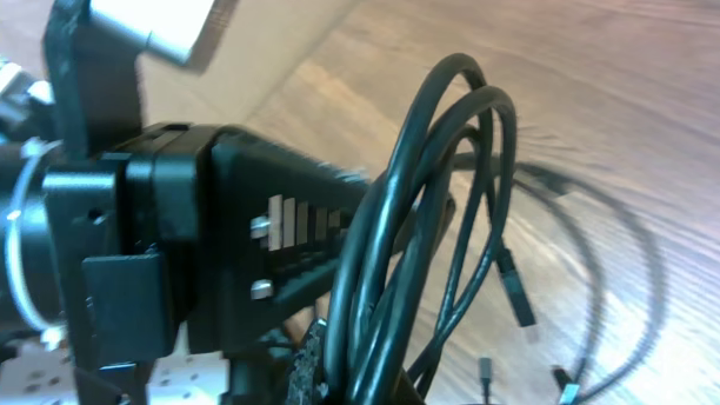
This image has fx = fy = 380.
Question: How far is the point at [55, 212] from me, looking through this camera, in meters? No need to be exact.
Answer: Estimated at 0.09 m.

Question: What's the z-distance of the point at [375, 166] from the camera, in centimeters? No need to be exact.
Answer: It's about 66 cm away.

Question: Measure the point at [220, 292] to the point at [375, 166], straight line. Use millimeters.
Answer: That's roughly 554 mm.

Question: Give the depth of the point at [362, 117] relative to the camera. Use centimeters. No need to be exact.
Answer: 72 cm.

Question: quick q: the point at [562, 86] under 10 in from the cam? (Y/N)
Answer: N

